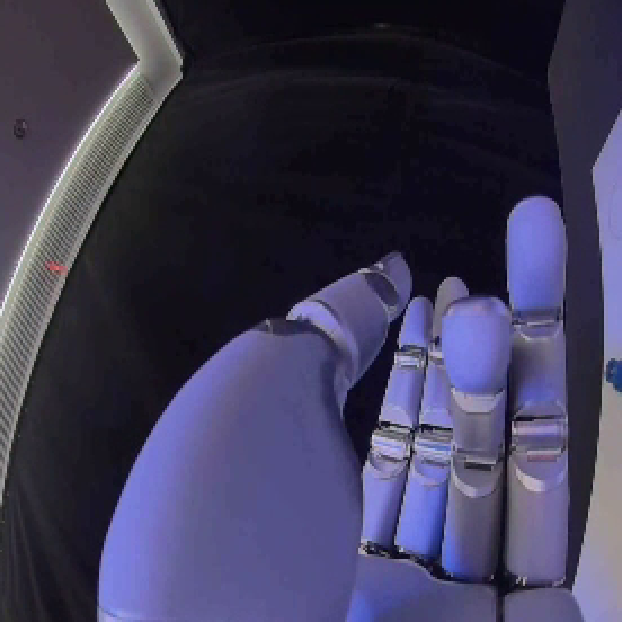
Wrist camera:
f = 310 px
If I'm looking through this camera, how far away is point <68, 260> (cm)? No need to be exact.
115 centimetres
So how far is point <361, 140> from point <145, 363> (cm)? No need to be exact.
76 centimetres
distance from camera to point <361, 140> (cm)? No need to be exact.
79 centimetres
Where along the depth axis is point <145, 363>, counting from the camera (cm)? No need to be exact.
76 centimetres
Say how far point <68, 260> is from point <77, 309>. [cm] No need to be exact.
31 centimetres
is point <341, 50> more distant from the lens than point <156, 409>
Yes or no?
yes
